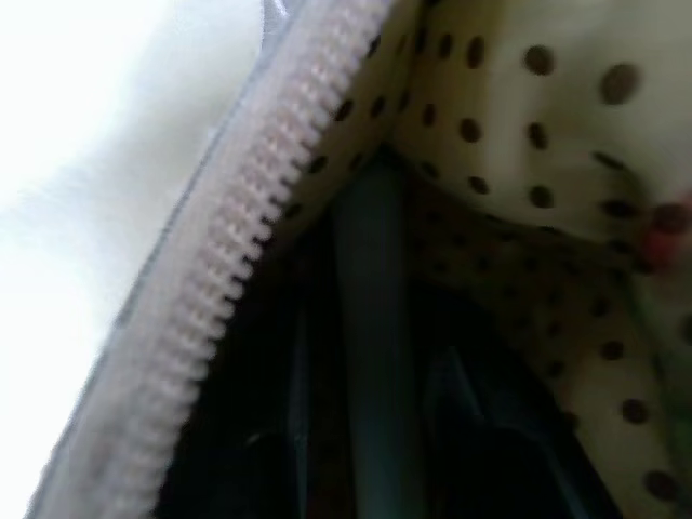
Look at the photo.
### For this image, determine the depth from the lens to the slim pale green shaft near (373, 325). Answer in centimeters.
8.0cm

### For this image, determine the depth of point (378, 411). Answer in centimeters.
7.8cm

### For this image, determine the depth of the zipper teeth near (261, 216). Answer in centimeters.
5.1cm

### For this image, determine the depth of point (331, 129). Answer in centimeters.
5.6cm

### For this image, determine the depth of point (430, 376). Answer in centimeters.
7.0cm

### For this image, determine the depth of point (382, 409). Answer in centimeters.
7.8cm

